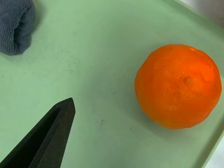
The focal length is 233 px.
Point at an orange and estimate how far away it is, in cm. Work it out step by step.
Position in the image: (178, 86)
Edges: (152, 120), (203, 52)
Size in the image = √((203 − 152)² + (120 − 52)²) = 85 px
Actual size ≈ 6.7 cm
Depth = focal length × actual size / size in the image = 233 × 6.7 / 85 = 18.4 cm
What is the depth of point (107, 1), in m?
0.256
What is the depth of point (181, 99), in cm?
17.4
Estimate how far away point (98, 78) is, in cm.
24.4
